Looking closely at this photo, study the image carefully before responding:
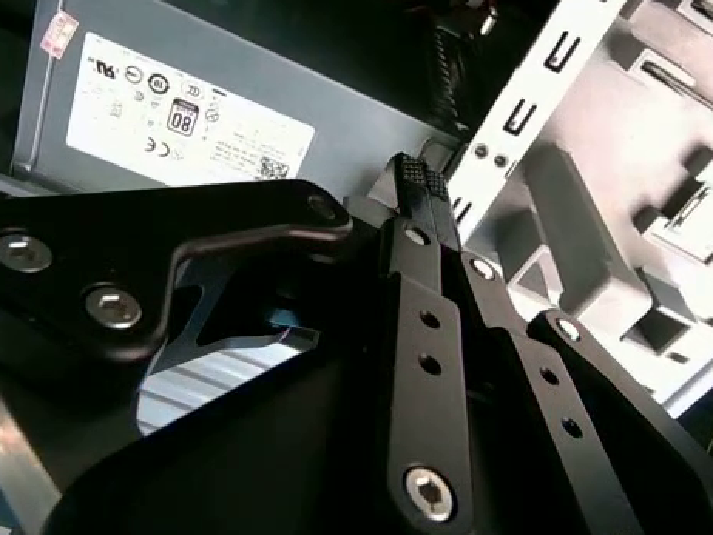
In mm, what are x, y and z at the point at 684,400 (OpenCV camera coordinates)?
(267, 108, 491)

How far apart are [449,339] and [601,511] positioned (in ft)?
0.10

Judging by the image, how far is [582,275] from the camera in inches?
10.63

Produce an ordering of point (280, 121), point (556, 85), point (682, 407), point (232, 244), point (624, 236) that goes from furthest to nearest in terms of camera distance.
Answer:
point (682, 407) → point (624, 236) → point (280, 121) → point (556, 85) → point (232, 244)

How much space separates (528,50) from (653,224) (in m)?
0.25

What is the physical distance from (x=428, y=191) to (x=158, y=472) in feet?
0.35

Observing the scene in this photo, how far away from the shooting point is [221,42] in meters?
0.19

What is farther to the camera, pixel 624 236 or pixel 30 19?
pixel 624 236

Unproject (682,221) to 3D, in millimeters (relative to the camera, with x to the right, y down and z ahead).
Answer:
(205, -29, 374)

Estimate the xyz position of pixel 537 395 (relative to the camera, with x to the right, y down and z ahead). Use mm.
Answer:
(26, 19, 89)

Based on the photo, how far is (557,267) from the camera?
29.6cm

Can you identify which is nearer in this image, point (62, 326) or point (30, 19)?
point (62, 326)

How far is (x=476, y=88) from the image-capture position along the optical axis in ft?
0.82

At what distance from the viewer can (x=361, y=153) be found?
20.8 cm

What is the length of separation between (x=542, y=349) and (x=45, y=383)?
7.5 centimetres

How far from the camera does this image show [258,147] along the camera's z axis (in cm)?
20.9

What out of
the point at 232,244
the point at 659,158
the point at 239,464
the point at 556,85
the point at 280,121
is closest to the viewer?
the point at 239,464

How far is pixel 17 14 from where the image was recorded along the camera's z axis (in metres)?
0.33

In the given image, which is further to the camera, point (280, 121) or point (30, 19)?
point (30, 19)

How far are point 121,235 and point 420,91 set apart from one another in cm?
16.2

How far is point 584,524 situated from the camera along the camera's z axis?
0.226ft

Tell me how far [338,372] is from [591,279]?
0.665ft

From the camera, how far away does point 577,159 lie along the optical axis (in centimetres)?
36.8
